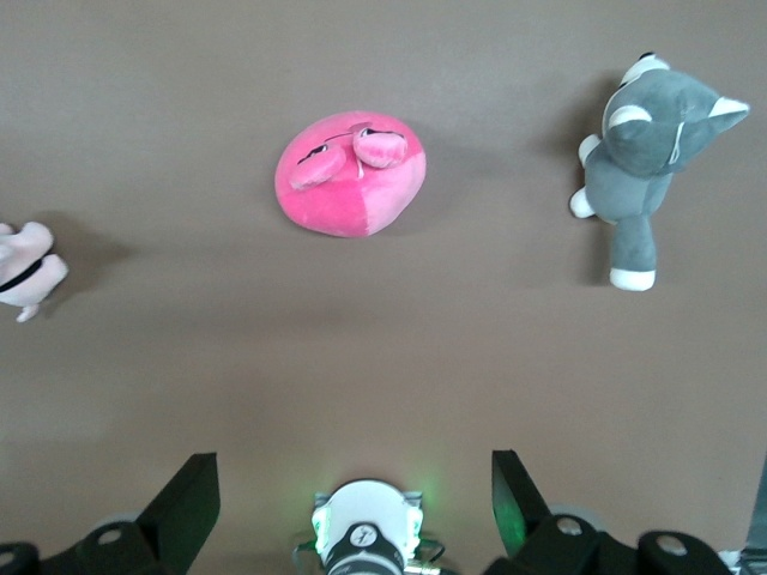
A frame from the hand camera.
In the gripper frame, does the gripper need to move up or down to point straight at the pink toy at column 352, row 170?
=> Up.
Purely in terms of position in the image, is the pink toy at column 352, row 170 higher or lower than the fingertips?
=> Higher.
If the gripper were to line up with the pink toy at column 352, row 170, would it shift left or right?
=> Left.
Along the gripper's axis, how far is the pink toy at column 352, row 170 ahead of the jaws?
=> About 35.2 centimeters.
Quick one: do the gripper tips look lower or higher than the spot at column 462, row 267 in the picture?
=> Lower.
